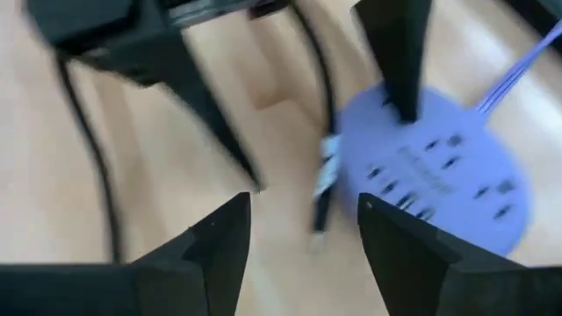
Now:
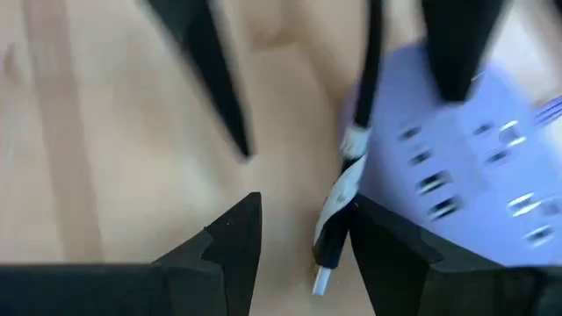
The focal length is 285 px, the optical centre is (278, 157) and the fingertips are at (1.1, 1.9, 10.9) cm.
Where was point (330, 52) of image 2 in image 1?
[314, 103]
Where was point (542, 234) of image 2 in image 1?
[504, 211]
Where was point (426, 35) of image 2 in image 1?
[383, 79]
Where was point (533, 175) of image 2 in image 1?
[483, 167]
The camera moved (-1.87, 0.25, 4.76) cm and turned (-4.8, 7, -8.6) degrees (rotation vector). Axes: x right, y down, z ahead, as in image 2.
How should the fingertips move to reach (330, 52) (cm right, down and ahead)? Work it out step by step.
In image 1: (314, 103)
Lens distortion: small
With the camera's turn undone = (314, 103) rotated by (4.8, -7, 8.6) degrees = (289, 82)
Disparity in x = 289 - 330 = -41 px
Pixels from centre = 289 - 278 = 11 px
Depth = (focal length * move right - pixels from centre * move ahead) / disparity = (285 * (-1.87) - 11 * 4.76) / (-41) = (-532.95 - 52.36) / (-41) = -585.31 / (-41) = 14.3 cm
Right of the camera = (x - centre x) * depth / focal length = (330 - 278) * 14.3 / 285 = 2.6 cm
Down from the camera = (y - centre y) * depth / focal length = (52 - 157) * 14.3 / 285 = -5.3 cm
Offset = (right, down, depth) - fingertips = (2.6, -5.3, 14.3) - (1.1, 1.9, 10.9) = (1.5, -7.2, 3.4) cm
Would the fingertips close on that exact spot? no
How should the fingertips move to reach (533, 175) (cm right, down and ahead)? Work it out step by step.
In image 1: (483, 167)
Lens distortion: small
With the camera's turn undone = (483, 167) rotated by (4.8, -7, 8.6) degrees = (432, 169)
Disparity in x = 432 - 533 = -101 px
Pixels from centre = 432 - 278 = 154 px
Depth = (focal length * move right - pixels from centre * move ahead) / disparity = (285 * (-1.87) - 154 * 4.76) / (-101) = (-532.95 - 733.04) / (-101) = -1265.99 / (-101) = 12.5 cm
Right of the camera = (x - centre x) * depth / focal length = (533 - 278) * 12.5 / 285 = 11.2 cm
Down from the camera = (y - centre y) * depth / focal length = (175 - 157) * 12.5 / 285 = 0.8 cm
Offset = (right, down, depth) - fingertips = (11.2, 0.8, 12.5) - (1.1, 1.9, 10.9) = (10.1, -1.1, 1.6) cm
Would the fingertips close on that exact spot? no
